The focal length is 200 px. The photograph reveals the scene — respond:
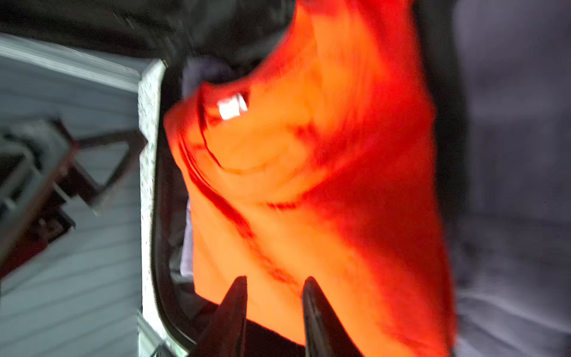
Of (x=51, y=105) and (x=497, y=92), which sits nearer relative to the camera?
(x=497, y=92)

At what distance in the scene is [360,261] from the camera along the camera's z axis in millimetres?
106

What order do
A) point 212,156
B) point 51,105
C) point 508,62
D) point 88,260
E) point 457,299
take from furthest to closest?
1. point 88,260
2. point 51,105
3. point 212,156
4. point 457,299
5. point 508,62

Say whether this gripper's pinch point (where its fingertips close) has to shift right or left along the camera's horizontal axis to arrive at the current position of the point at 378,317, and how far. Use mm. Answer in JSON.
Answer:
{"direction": "right", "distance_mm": 54}

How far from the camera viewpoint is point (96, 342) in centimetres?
59.8

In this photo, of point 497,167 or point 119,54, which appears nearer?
point 497,167

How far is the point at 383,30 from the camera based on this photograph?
10.1cm

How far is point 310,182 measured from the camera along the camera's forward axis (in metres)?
0.133

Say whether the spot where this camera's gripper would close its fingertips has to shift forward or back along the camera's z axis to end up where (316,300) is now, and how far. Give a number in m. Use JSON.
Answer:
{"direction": "back", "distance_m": 0.019}

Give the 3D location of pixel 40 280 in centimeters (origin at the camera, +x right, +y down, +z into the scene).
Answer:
(-61.1, 26.1, 52.0)

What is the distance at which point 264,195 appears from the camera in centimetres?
15.6

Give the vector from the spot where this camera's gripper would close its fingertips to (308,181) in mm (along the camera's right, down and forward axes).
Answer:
(23, -46, 39)

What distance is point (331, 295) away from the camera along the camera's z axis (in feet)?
0.379

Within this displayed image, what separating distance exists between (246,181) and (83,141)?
0.449ft

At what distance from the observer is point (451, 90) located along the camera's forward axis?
9.9 centimetres

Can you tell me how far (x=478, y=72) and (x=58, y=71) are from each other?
0.878 m

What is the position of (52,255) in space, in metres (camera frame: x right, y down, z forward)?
(-0.599, 0.207, 0.537)

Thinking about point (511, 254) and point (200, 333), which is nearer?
point (511, 254)

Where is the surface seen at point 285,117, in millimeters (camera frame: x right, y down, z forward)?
(7, -38, 143)

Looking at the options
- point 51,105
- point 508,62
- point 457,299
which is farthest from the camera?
point 51,105

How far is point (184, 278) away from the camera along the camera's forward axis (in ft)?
0.840

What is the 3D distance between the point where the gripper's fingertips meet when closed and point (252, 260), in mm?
66

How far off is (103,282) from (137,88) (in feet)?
1.973

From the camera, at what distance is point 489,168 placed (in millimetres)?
93

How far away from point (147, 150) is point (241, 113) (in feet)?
1.866

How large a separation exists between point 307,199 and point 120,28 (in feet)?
0.931

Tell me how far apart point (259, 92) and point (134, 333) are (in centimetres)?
89.2
